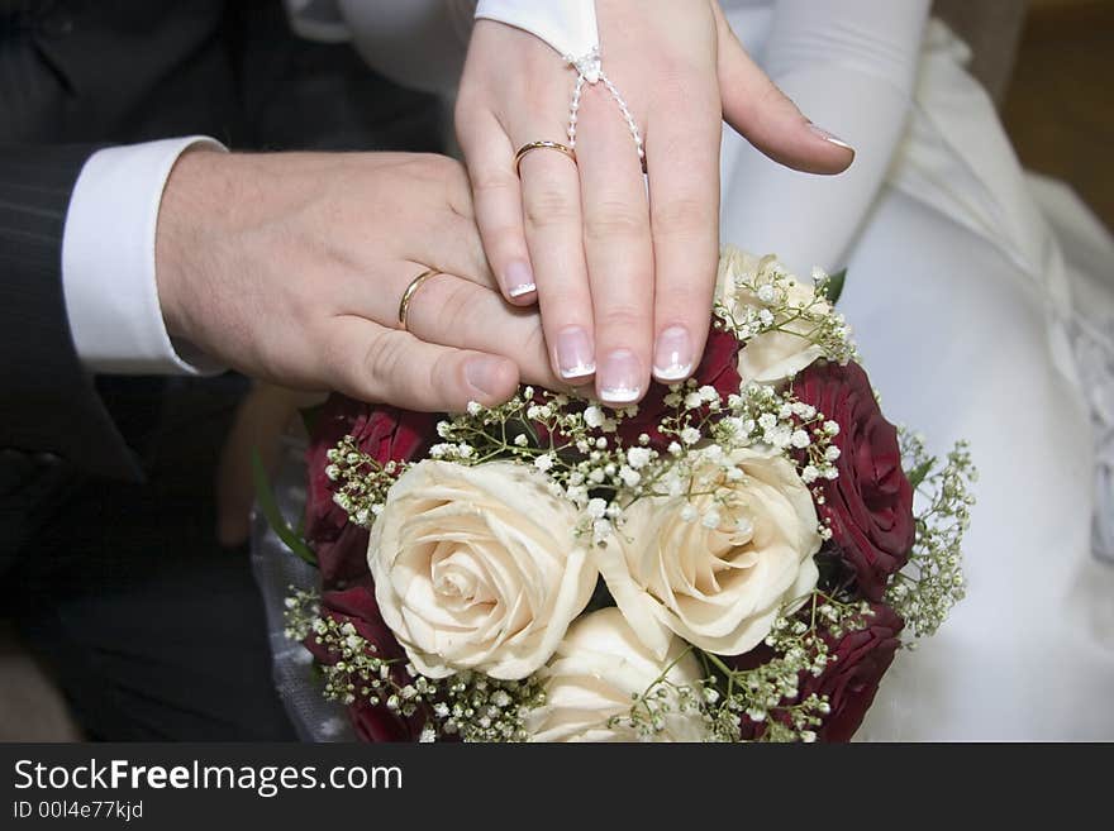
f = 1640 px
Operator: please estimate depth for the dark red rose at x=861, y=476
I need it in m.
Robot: About 0.534 meters.
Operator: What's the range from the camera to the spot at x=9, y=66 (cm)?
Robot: Estimated at 80.2 centimeters.
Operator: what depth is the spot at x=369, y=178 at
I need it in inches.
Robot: 24.7 inches from the camera.
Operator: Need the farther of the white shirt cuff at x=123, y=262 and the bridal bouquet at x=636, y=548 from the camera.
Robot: Probably the white shirt cuff.
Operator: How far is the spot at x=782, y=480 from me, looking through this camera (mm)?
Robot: Maybe 506 millimeters.
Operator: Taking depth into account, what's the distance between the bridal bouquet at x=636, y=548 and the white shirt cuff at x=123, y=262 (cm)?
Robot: Best guess: 24.8 centimeters.
